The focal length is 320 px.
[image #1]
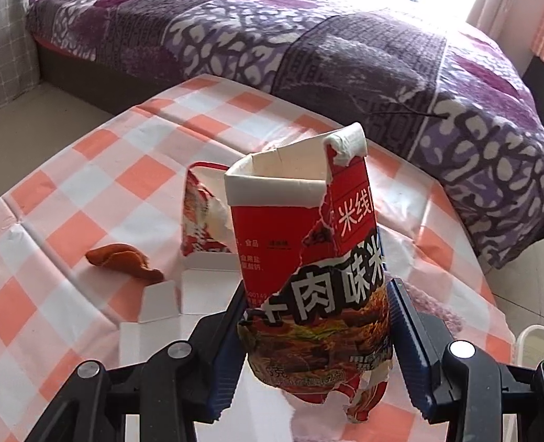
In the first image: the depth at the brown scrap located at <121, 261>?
about 27.4 cm
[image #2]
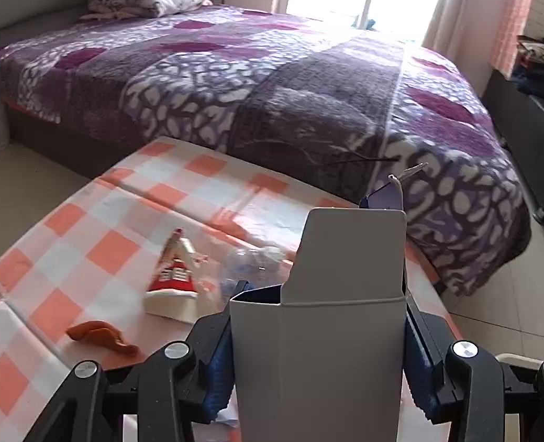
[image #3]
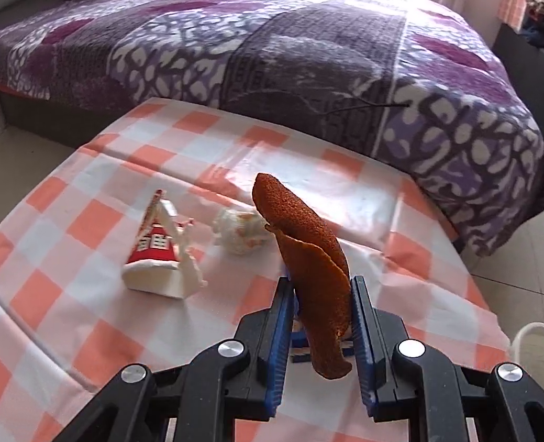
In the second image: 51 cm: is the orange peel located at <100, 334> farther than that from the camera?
no
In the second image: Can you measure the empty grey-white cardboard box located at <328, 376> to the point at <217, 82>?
about 61.7 cm
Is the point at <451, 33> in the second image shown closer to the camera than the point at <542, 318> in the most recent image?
no
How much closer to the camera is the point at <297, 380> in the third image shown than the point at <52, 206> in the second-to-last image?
54.9 cm
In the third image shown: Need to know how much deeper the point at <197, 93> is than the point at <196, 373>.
about 44.7 cm
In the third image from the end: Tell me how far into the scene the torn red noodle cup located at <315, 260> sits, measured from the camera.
about 8.1 cm
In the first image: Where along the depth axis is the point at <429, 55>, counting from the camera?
about 58.0 cm
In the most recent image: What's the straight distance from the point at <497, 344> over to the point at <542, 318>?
about 48.6 cm
